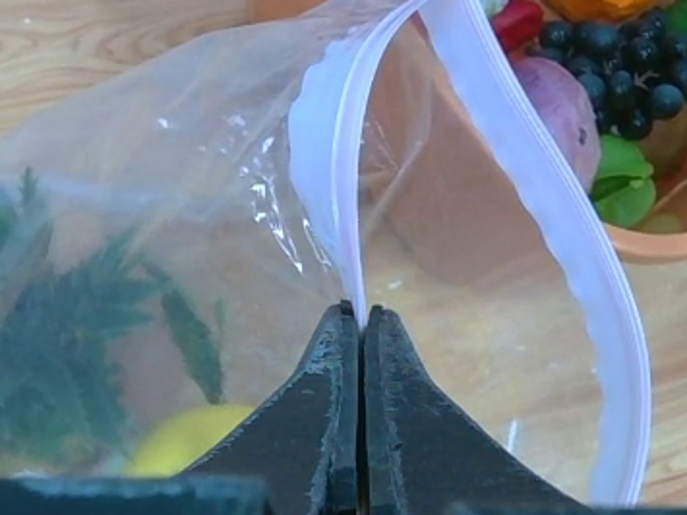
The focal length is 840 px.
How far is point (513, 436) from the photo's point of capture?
450mm

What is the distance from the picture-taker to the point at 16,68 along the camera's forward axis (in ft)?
1.44

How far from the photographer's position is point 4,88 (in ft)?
1.42

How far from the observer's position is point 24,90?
0.44 metres

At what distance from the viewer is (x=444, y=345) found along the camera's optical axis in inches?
17.85

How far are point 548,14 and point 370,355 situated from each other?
41.5 cm

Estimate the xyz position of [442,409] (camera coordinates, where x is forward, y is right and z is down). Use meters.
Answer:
(0.100, 0.012, 0.018)

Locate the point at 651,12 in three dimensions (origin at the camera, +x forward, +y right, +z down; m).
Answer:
(0.468, 0.177, -0.141)

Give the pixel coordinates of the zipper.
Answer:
(558,212)

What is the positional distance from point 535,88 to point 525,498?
31.9 cm

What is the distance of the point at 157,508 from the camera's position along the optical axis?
0.04m

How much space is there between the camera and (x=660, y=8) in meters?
0.48

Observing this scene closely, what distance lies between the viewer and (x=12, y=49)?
439 mm
